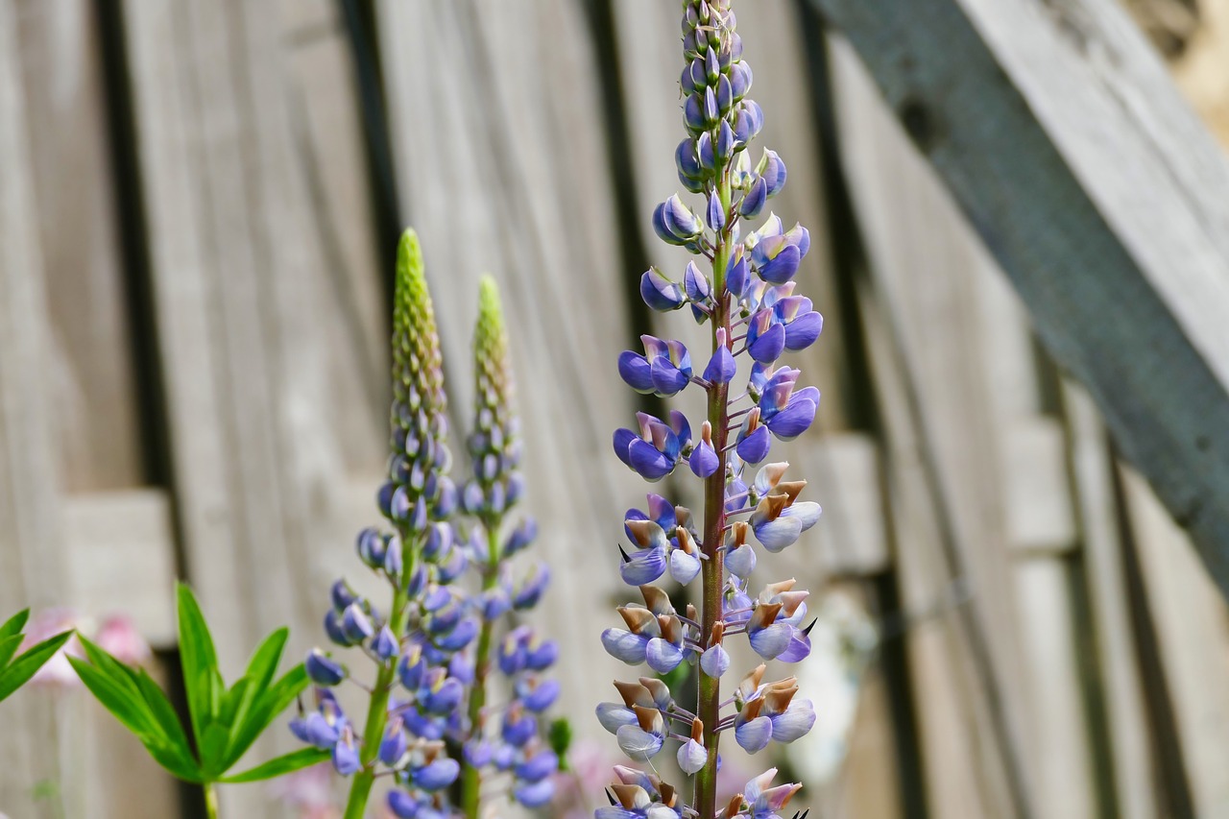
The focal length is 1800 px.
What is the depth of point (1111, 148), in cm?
89.1
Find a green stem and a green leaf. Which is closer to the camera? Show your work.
Green stem: at (711, 528), depth ≈ 57.3 cm
Green leaf: at (197, 662), depth ≈ 67.7 cm
Depths: 57.3 < 67.7
Closer to the camera: green stem
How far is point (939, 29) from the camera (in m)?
0.912
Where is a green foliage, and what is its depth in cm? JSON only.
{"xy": [206, 704], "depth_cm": 67.3}
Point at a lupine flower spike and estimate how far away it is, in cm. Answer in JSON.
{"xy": [501, 590], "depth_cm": 74.5}
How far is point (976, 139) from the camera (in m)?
0.905
